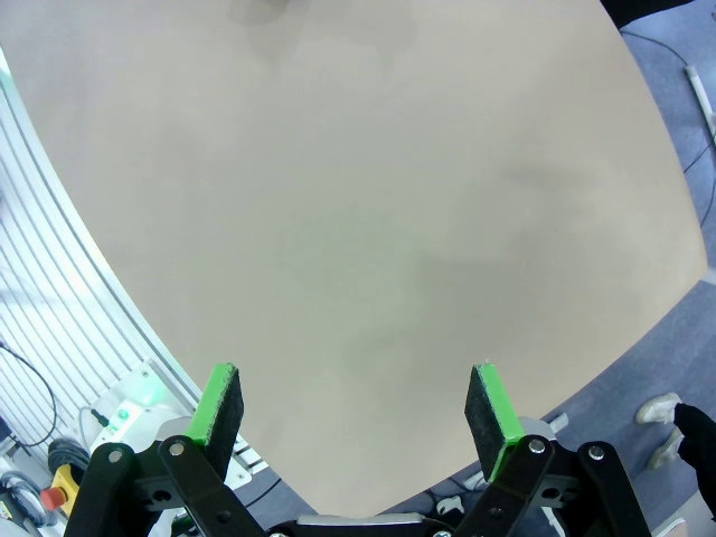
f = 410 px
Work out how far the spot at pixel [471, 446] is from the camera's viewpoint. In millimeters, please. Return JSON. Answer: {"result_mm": 439}
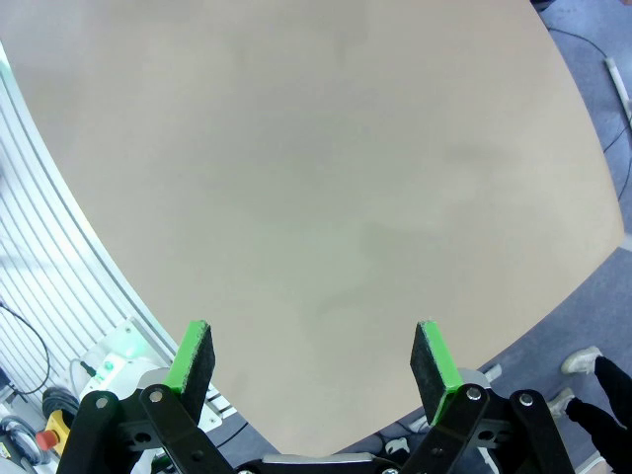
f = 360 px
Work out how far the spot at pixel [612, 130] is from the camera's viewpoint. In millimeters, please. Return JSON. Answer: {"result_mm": 1260}
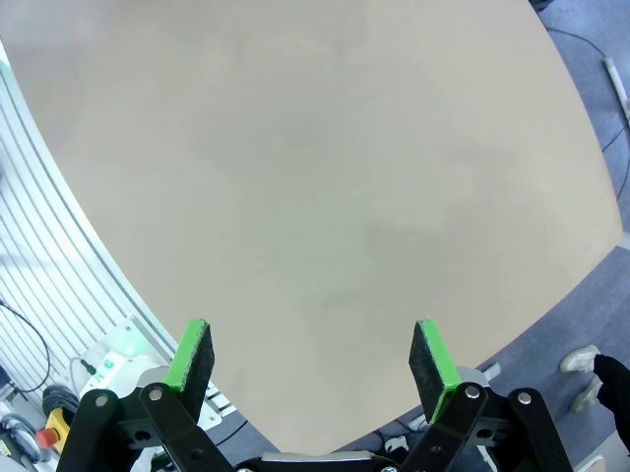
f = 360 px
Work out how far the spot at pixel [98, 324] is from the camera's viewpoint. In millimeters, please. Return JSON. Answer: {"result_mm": 537}
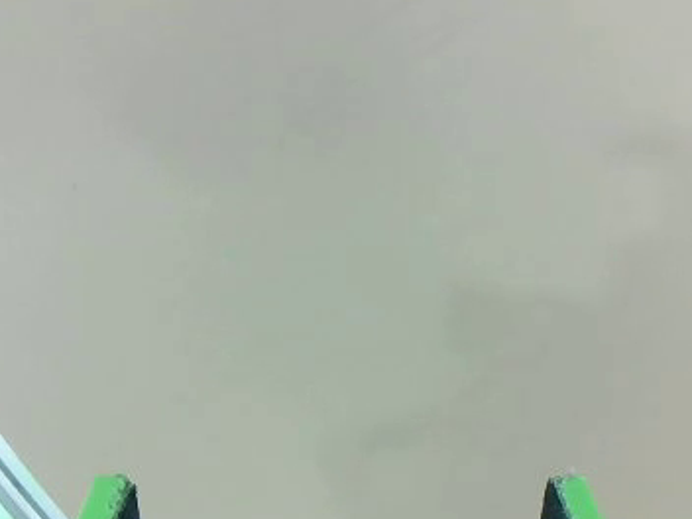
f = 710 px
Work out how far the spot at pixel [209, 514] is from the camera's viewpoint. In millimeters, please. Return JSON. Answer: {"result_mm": 394}
